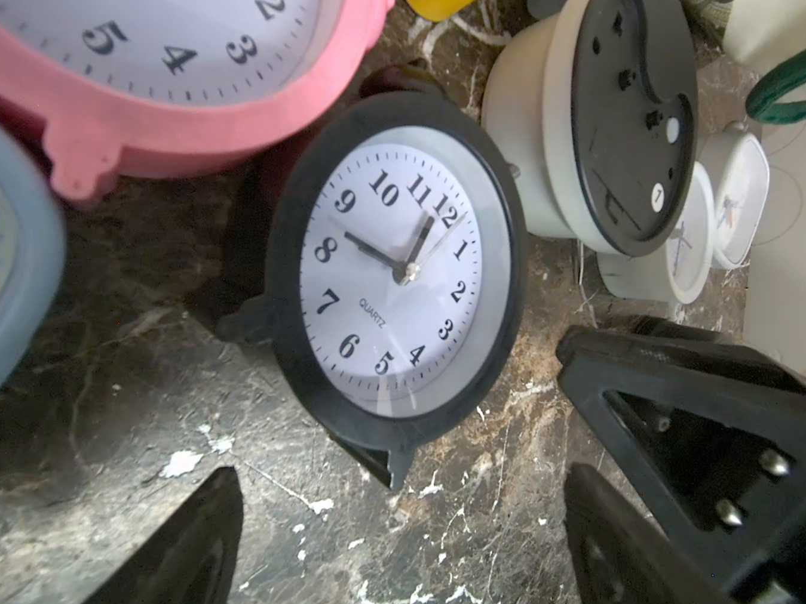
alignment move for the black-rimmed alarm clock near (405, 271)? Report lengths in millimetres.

right 1 millimetre, then up 24 millimetres

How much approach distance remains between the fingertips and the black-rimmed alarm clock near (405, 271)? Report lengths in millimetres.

58 millimetres

